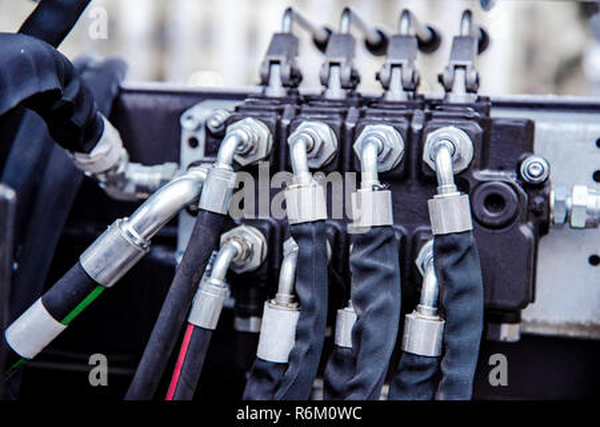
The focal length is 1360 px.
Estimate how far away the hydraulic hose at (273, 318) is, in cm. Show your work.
Endpoints: (294, 239), (258, 400)
Physical span ≈ 9.6 cm
Span in the image = sqrt((294 - 258)^2 + (400 - 239)^2) = 165 px
Depth = focal length * physical span / span in the image = 1360 * 9.6 / 165 = 79.1 cm
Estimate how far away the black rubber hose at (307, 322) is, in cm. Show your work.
Endpoints: (313, 222), (297, 400)
Physical span ≈ 10.2 cm
Span in the image = sqrt((313 - 297)^2 + (400 - 222)^2) = 179 px
Depth = focal length * physical span / span in the image = 1360 * 10.2 / 179 = 77.5 cm
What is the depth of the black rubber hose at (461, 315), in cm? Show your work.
Endpoints: (458, 232), (461, 400)
Physical span ≈ 9.5 cm
Span in the image = sqrt((461 - 458)^2 + (400 - 232)^2) = 168 px
Depth = focal length * physical span / span in the image = 1360 * 9.5 / 168 = 76.9 cm
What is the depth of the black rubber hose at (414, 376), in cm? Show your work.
Endpoints: (392, 376), (440, 376)
Physical span ≈ 2.8 cm
Span in the image = 440 - 392 = 48 px
Depth = focal length * physical span / span in the image = 1360 * 2.8 / 48 = 79.3 cm
